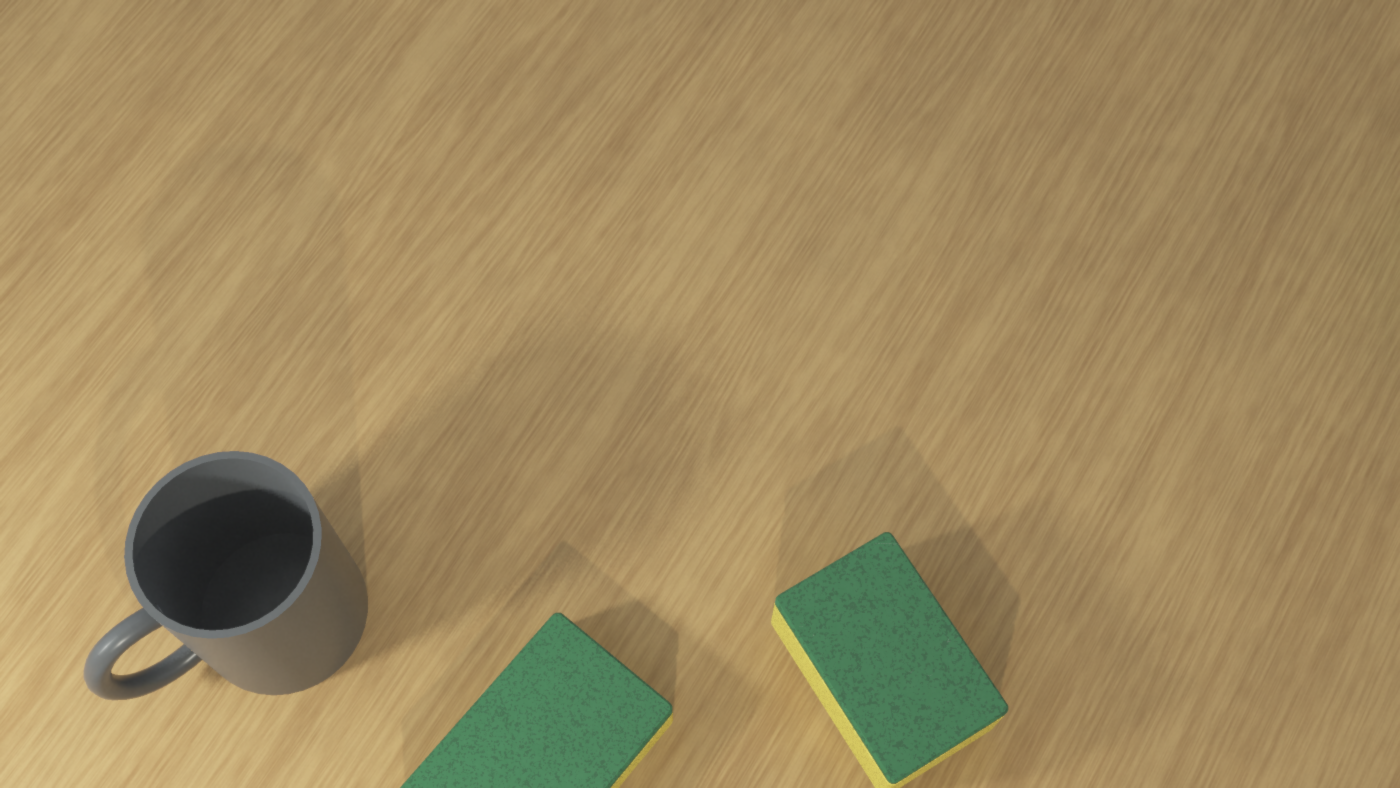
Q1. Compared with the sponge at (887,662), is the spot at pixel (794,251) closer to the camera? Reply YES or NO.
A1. NO

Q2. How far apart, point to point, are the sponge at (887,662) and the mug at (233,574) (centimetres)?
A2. That's roughly 27.8 centimetres.

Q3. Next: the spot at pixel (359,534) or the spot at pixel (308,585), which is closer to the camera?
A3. That would be the spot at pixel (308,585).

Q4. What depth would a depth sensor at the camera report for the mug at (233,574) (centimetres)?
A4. Its depth is about 69.3 centimetres.

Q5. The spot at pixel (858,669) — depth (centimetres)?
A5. Looks like 64.7 centimetres.

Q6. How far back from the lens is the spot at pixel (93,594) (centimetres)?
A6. The camera is 69.3 centimetres from the spot at pixel (93,594).

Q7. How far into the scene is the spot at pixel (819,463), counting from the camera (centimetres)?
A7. I'd estimate 71.9 centimetres.

